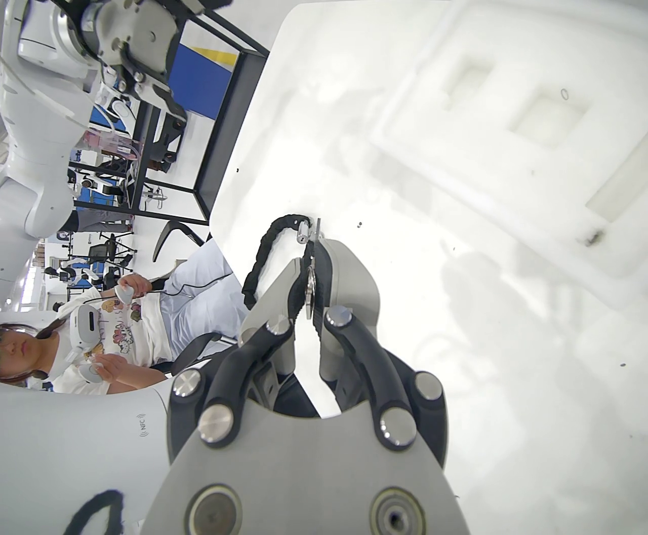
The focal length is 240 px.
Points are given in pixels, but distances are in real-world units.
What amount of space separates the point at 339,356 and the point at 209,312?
2.575 feet

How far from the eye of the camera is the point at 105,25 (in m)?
0.199

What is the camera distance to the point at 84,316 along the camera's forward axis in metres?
0.746

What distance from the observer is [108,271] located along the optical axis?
4.329 m

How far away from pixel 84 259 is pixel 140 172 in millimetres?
4700

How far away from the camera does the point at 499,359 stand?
9.41 inches

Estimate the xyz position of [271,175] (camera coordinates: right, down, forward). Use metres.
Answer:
(-0.099, -0.183, 0.526)

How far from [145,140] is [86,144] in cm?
23.3

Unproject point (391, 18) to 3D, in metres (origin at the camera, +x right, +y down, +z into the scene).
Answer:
(0.114, -0.361, 0.336)

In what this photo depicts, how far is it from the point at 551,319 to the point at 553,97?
20.3 centimetres

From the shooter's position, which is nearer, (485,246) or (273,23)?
(485,246)

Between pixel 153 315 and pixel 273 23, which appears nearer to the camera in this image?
pixel 153 315

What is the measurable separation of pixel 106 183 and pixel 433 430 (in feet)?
15.554

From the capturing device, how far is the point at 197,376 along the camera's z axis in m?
0.073

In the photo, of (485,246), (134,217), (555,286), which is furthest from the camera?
(134,217)

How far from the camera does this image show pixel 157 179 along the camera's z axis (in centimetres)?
312.6

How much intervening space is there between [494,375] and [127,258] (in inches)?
195.12

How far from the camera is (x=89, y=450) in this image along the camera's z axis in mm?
316

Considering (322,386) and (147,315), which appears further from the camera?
(147,315)

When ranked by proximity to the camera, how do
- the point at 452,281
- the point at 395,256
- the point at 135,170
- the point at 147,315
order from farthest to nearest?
the point at 135,170
the point at 147,315
the point at 395,256
the point at 452,281

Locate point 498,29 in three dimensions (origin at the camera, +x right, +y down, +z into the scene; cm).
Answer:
(18.5, -23.2, 21.6)

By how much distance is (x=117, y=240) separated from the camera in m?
4.118

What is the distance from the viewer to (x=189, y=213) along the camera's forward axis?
2.545m
